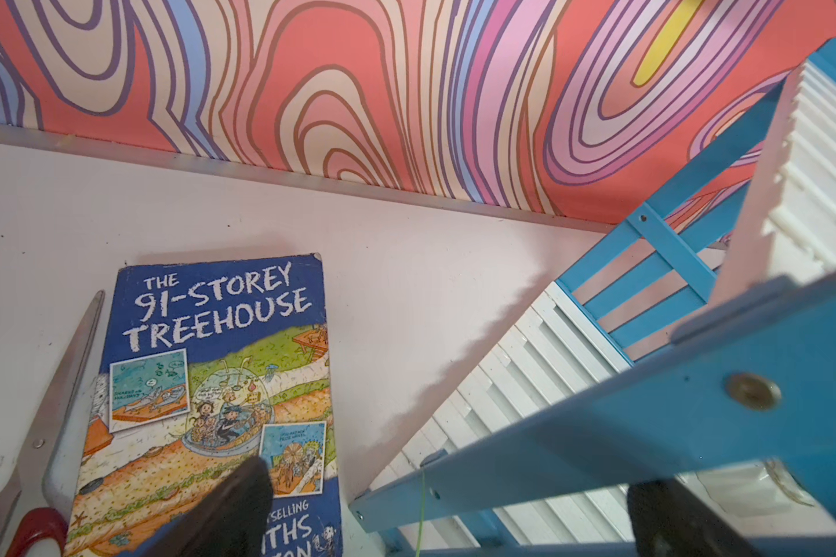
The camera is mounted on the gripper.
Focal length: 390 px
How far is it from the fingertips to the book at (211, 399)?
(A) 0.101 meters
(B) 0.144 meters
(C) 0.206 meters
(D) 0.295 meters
(C) 0.206 meters
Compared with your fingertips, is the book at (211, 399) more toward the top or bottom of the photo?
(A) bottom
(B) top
(B) top
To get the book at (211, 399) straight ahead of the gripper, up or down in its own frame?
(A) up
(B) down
(B) down
